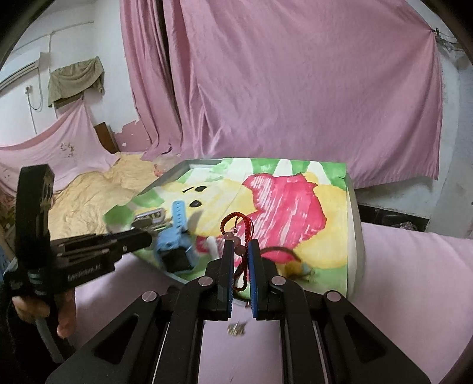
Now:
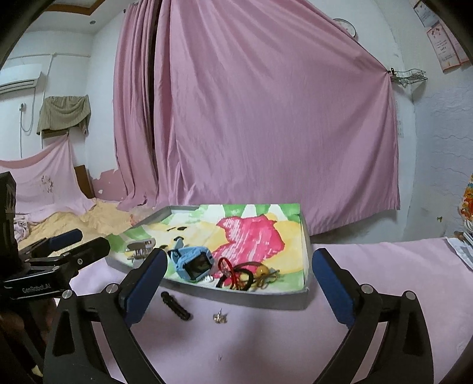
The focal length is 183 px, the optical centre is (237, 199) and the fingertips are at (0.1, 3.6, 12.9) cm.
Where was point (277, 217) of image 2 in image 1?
[317, 179]
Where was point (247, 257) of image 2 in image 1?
[279, 236]
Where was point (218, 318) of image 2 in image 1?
[234, 330]
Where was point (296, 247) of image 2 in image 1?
[340, 226]
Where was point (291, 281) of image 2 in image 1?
[330, 284]
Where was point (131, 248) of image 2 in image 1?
[136, 227]
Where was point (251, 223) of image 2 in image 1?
[285, 184]
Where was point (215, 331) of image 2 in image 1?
[228, 347]
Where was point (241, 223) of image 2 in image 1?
[273, 183]
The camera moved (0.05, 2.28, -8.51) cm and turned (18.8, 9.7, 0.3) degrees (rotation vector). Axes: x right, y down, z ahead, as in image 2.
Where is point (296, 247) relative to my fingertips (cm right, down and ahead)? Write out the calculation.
Match in image 1: (340, 226)
Lens distortion: noticeable, but triangulation still works here
Corrected for the turn = (340, 226) rotated by (-18.8, -9.7, -0.3) degrees = (311, 287)
Shift in y = 287 - 247 = 40 px
Pixels from centre = 287 - 199 = 88 px
Depth = (focal length * move down - pixels from centre * move ahead) / shift = (183 * 2.28 - 88 * (-8.51)) / 40 = (417.24 - (-748.88)) / 40 = 1166.12 / 40 = 29.2 cm
Right of the camera ~ 10.0 cm
Down from the camera ~ 8.3 cm
Offset = (right, down, depth) - fingertips = (10.0, 8.3, 29.2) - (0.1, 3.6, 12.9) = (9.9, 4.7, 16.3) cm
Between the fingers? no
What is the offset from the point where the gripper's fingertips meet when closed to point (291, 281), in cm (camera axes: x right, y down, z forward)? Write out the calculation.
Match in image 1: (330, 284)
Lens distortion: noticeable, but triangulation still works here
Corrected for the turn = (330, 284) rotated by (-18.8, -9.7, -0.3) degrees = (311, 362)
Shift in y = 362 - 281 = 81 px
Pixels from centre = 362 - 199 = 163 px
Depth = (focal length * move down - pixels from centre * move ahead) / shift = (183 * 2.28 - 163 * (-8.51)) / 81 = (417.24 - (-1387.13)) / 81 = 1804.37 / 81 = 22.3 cm
Right of the camera ~ 7.3 cm
Down from the camera ~ 11.3 cm
Offset = (right, down, depth) - fingertips = (7.3, 11.3, 22.3) - (0.1, 3.6, 12.9) = (7.2, 7.7, 9.4) cm
Between the fingers? no
